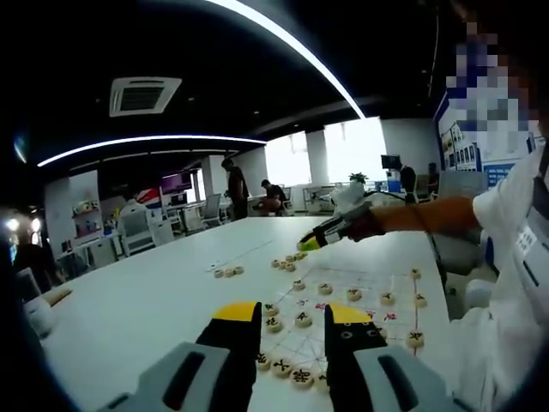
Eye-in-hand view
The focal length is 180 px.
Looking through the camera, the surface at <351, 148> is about 429.5 centimeters away.
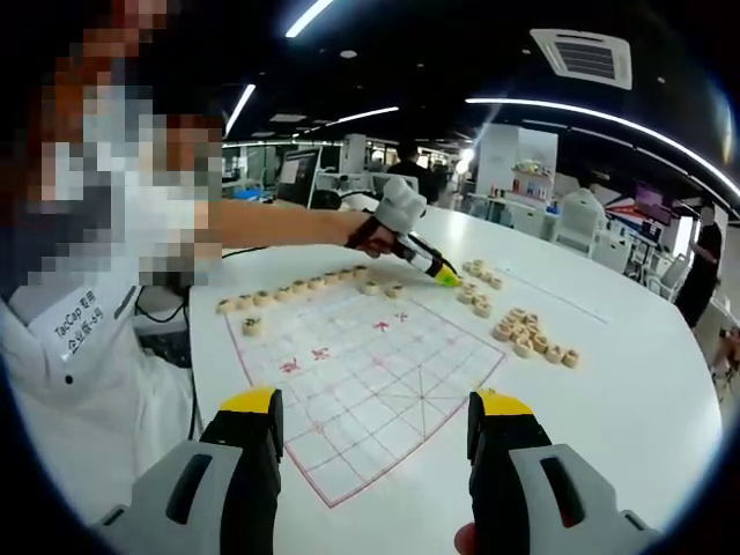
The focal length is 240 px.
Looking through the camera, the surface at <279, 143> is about 482.0 centimeters away.
